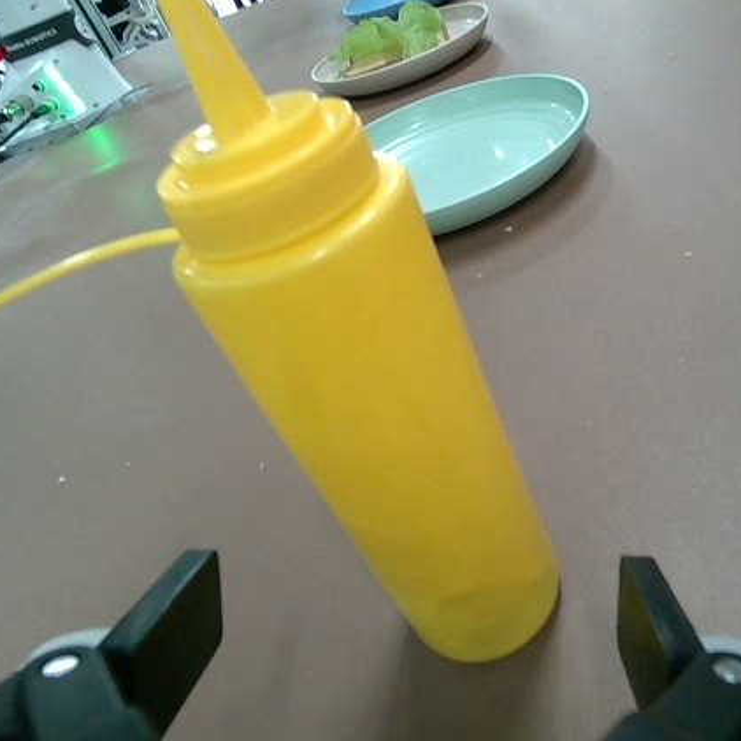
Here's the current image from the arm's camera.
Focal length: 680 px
how much distance between gripper fingers and the yellow squeeze bottle at (353,381)
Options: 0.062 metres | 0.039 metres
0.062 metres

